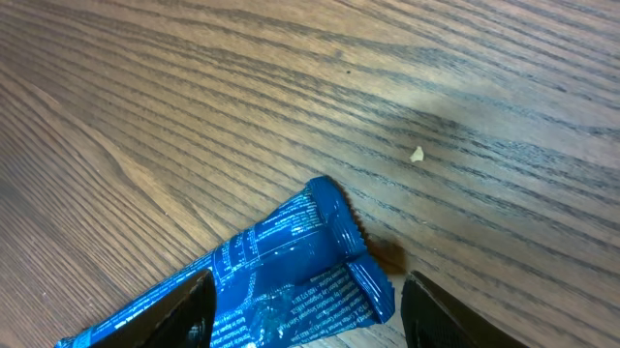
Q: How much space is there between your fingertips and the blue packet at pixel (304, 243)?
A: 1.2 inches.
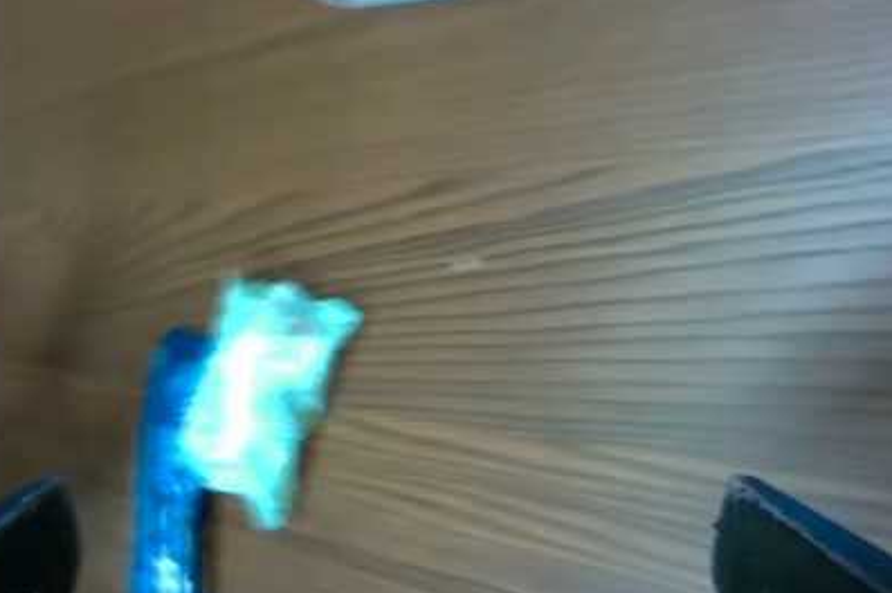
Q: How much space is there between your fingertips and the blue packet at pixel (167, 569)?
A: 15.7 inches.
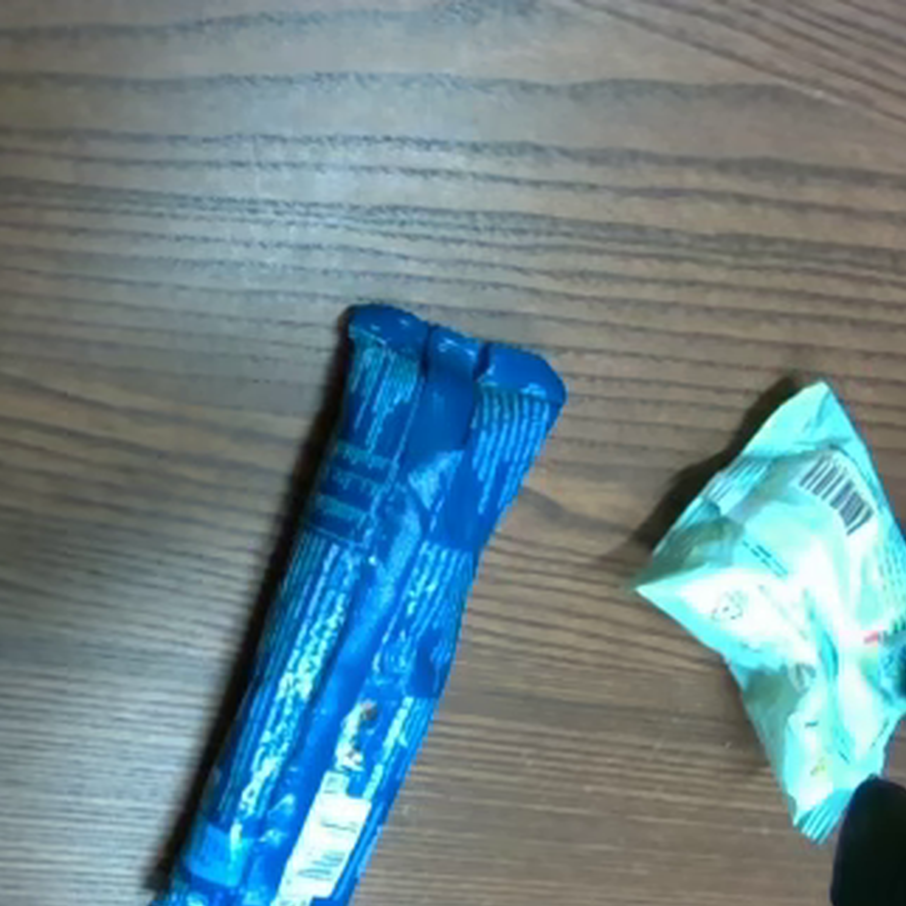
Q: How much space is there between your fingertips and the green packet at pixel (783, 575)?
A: 8.5 inches.
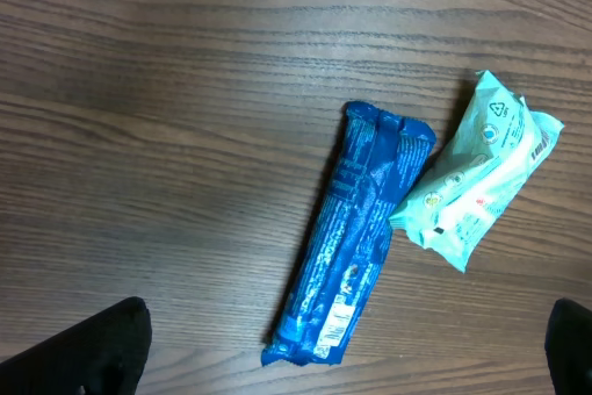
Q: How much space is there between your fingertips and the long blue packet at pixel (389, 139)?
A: 6.2 inches.
